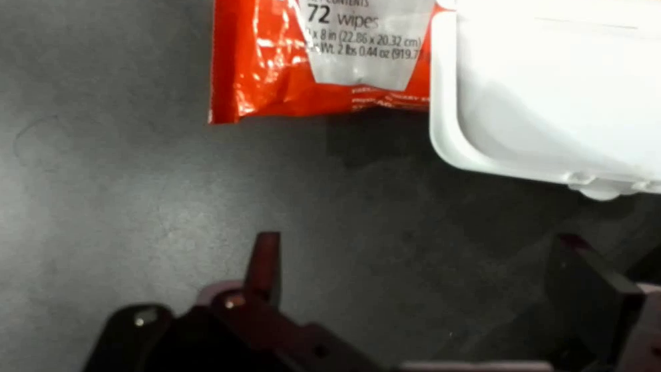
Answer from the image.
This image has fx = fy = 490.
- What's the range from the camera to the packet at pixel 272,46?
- 18.6 cm
